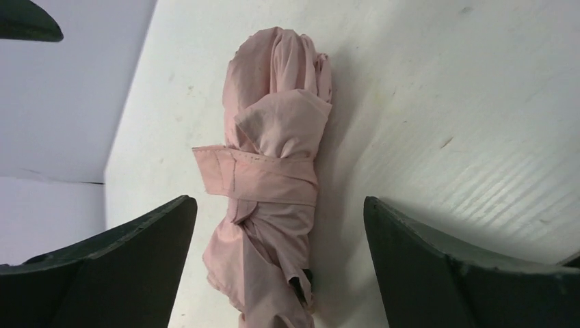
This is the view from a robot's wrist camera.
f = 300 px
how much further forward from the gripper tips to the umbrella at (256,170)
1.2 cm

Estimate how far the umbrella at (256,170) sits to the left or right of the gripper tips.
Left by 1.1 cm

